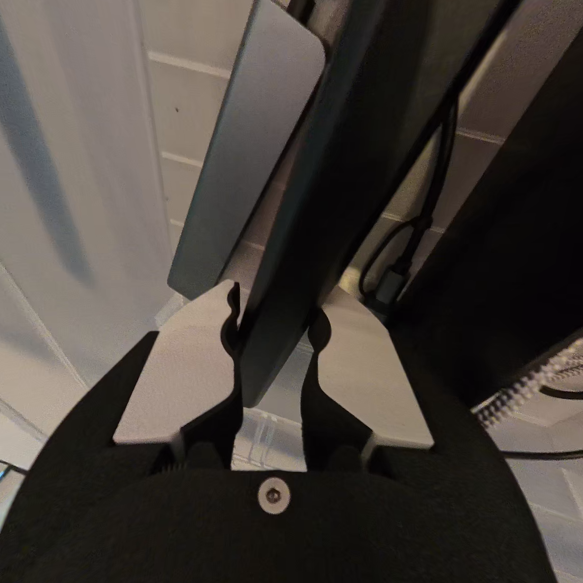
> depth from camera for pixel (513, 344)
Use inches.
2.5 inches
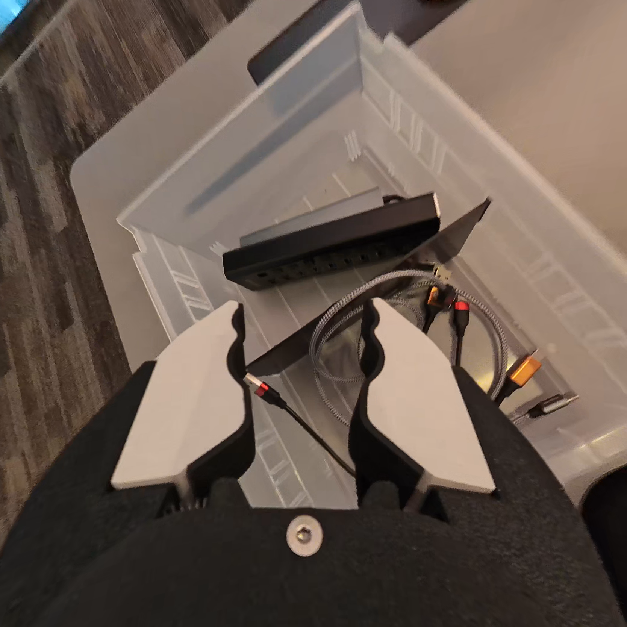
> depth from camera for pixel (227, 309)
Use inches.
4.6 inches
